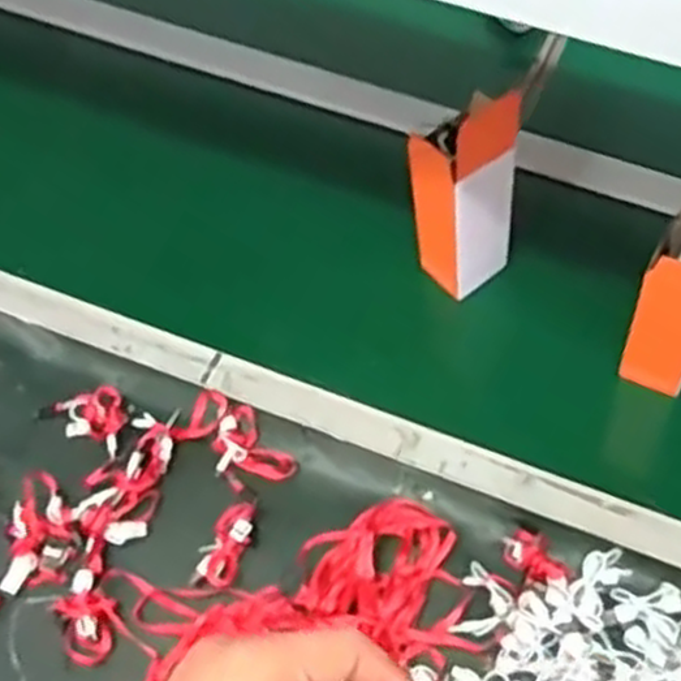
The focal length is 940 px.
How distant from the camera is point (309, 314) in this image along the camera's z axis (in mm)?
1304

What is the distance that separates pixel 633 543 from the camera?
0.755 m

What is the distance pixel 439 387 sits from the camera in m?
1.195

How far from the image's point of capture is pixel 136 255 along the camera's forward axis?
57.98 inches

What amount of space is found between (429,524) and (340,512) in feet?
0.261

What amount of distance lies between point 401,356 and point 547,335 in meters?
0.193

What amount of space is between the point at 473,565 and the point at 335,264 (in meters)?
0.587

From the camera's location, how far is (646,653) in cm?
70.1

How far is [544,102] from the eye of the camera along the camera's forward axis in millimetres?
1014

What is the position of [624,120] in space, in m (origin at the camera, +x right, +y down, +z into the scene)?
(0.305, -0.233, 0.983)

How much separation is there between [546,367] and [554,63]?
357 mm

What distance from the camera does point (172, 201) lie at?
1.427m

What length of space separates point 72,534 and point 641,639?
483mm

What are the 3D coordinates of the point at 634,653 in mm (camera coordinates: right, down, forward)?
(231, 246, 704)

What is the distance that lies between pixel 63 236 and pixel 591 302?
31.93 inches

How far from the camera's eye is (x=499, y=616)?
0.737 meters

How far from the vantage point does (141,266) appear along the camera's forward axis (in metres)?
1.473

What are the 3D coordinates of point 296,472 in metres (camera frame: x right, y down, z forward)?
(-0.035, 0.117, 0.840)
